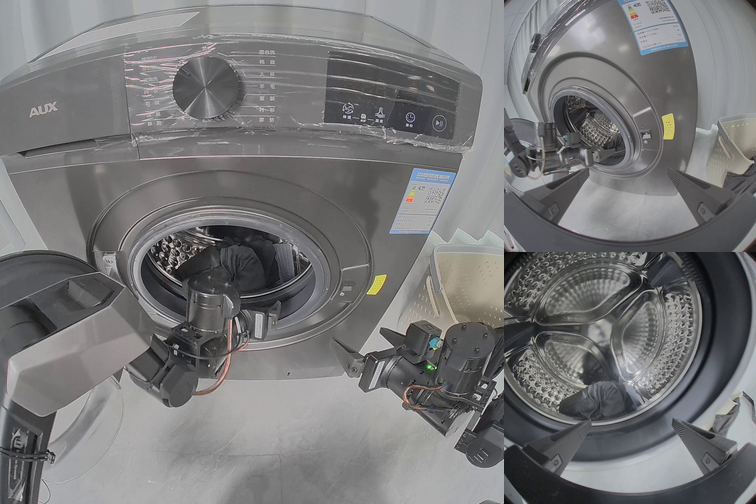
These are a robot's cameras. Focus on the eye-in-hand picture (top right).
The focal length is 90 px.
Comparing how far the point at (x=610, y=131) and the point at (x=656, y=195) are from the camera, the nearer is the point at (x=656, y=195).
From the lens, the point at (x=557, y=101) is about 20.4 cm away.
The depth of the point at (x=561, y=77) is 14.9 cm.
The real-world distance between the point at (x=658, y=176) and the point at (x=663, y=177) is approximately 1.8 cm.
